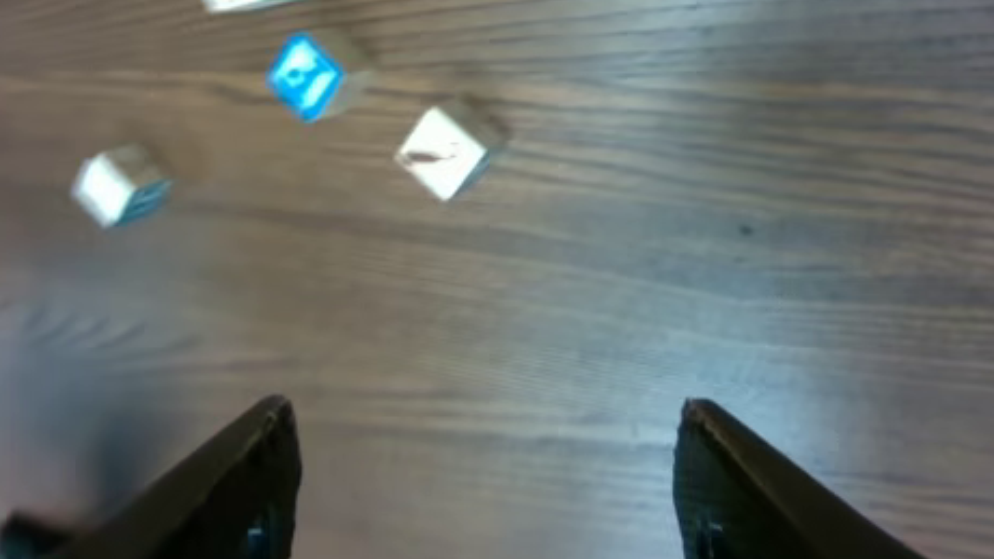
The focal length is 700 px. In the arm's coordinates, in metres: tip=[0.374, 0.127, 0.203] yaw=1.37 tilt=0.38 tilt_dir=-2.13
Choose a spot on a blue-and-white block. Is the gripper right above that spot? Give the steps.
Blue-and-white block: at (320, 74)
Where the gripper would land: (668, 122)
Offset right in the image ≈ -0.148 m
Offset up in the image ≈ 0.015 m
Image right, in the arm's axes = (cos(yaw), sin(yaw)) = (cos(1.37), sin(1.37)) = (0.199, 0.980)
Image up, in the arm's axes = (-sin(yaw), cos(yaw)) = (-0.980, 0.199)
Move = offset right * image right + offset up * image up = -0.148 * (0.199, 0.980) + 0.015 * (-0.980, 0.199) = (-0.044, -0.142) m
New position = tip + move = (0.374, 0.127) + (-0.044, -0.142) = (0.330, -0.015) m
Length of the move = sqrt((-0.044)^2 + (-0.142)^2) = 0.149 m
Lined up (within 0.02 m)? 0.149 >= 0.02, so no
